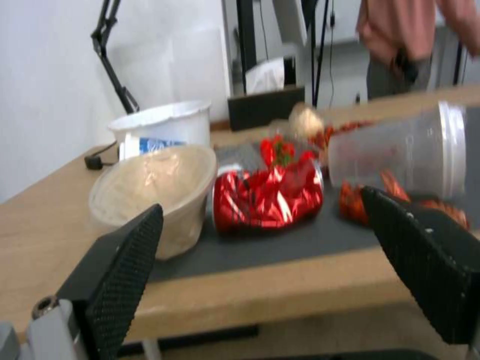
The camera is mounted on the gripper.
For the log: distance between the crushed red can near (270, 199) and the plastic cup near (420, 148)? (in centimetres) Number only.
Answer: 17.7
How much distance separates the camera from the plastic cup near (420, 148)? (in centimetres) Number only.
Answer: 27.9
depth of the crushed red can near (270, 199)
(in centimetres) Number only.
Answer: 29.6
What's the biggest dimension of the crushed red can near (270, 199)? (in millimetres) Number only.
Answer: 132
